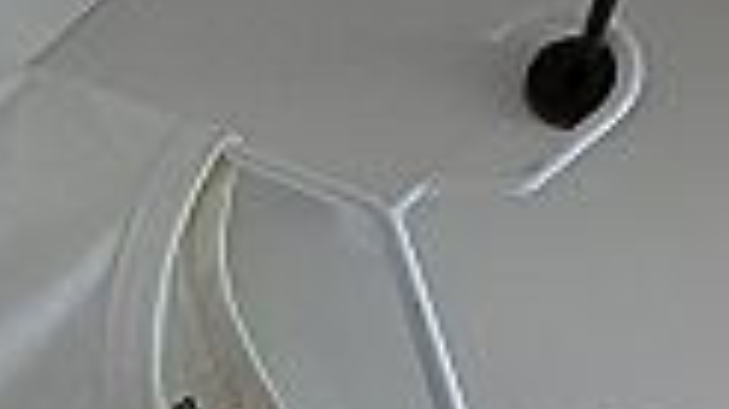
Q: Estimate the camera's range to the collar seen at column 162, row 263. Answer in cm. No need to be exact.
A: 23 cm
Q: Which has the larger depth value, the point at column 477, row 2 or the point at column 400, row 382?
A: the point at column 477, row 2
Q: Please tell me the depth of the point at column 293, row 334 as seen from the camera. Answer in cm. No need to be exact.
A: 25 cm
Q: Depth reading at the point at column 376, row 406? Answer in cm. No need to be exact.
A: 23 cm
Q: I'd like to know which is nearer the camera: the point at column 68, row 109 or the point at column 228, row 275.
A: the point at column 228, row 275
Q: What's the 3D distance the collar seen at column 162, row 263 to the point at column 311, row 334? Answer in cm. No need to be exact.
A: 8 cm
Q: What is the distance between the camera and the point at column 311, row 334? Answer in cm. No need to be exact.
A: 25 cm
